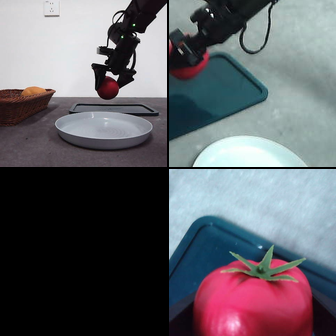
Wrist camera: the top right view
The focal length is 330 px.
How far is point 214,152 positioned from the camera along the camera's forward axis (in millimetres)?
497

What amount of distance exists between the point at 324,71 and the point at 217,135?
0.325m

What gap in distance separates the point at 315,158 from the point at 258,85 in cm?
18.4

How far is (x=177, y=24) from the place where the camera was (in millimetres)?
787

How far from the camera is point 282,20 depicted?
90.5cm

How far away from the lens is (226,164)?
0.489 meters

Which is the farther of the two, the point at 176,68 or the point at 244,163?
the point at 176,68

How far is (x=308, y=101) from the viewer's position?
66.3 centimetres

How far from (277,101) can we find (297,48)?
0.211 metres

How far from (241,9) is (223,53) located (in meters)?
0.250

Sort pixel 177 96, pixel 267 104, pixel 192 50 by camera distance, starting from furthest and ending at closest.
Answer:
pixel 267 104, pixel 177 96, pixel 192 50

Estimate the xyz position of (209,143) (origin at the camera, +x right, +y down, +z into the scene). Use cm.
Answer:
(-6.9, 9.7, 52.1)

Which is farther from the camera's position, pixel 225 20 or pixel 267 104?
pixel 267 104

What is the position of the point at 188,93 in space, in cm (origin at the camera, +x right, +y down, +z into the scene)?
(-11.7, 1.8, 60.0)

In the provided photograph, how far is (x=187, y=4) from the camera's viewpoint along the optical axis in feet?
2.860

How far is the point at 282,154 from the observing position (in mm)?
520

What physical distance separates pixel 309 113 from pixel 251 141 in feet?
0.519

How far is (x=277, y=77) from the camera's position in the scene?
2.310ft

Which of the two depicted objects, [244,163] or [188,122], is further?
[188,122]

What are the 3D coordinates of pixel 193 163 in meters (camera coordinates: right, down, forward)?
(-0.089, 0.121, 0.482)

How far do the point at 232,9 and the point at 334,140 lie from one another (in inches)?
11.48

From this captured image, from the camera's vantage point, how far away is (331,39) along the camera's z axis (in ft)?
2.881

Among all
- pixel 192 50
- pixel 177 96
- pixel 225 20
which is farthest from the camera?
pixel 177 96
